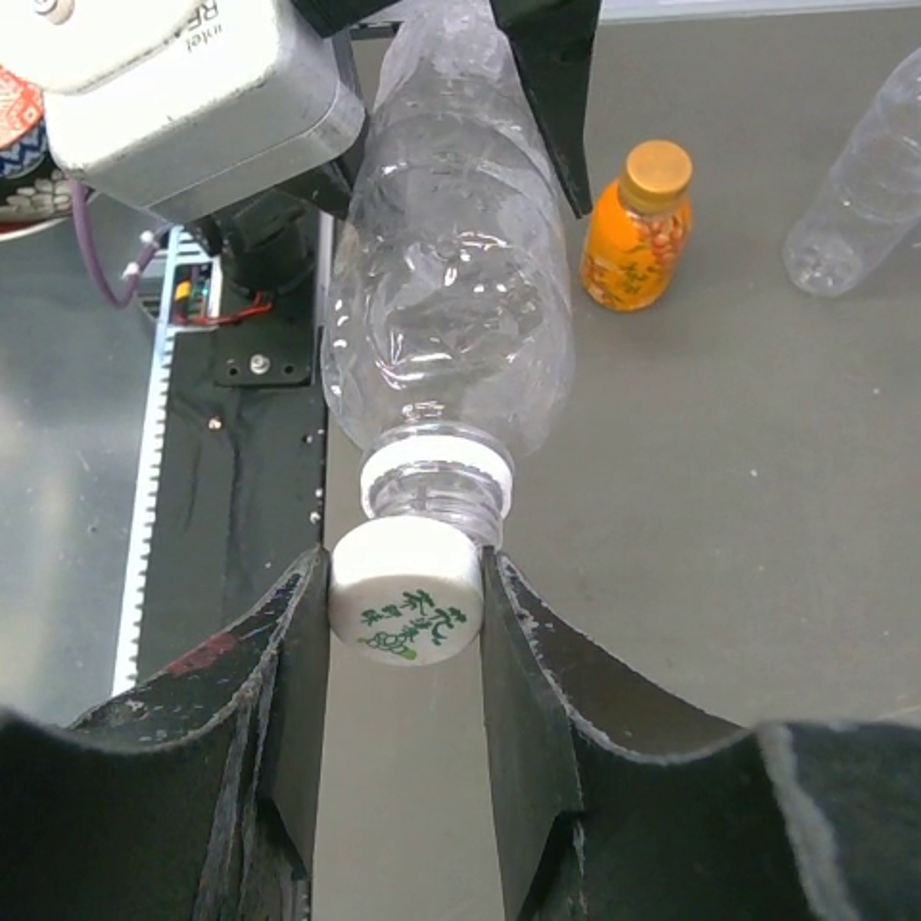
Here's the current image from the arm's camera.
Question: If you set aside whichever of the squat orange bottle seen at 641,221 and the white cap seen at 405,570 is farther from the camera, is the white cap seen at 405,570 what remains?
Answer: yes

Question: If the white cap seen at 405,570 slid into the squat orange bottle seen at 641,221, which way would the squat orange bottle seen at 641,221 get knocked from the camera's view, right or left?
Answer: right

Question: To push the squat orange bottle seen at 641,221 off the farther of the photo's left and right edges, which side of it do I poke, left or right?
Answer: right

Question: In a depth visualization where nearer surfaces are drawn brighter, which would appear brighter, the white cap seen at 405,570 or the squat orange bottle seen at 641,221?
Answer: the white cap

